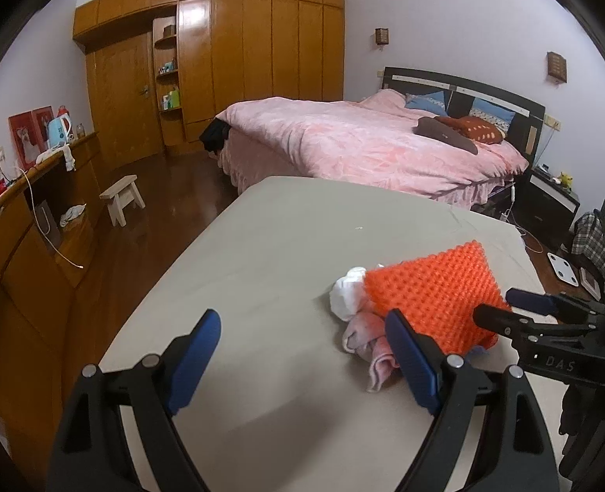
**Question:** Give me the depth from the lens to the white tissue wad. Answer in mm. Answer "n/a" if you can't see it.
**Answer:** About 209 mm.

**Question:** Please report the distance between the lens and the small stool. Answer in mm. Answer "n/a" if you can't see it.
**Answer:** About 1323 mm.

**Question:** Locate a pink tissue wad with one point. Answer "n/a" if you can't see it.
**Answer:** (365,337)

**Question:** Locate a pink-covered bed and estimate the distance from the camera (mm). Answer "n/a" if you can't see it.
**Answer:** (360,142), 652 mm

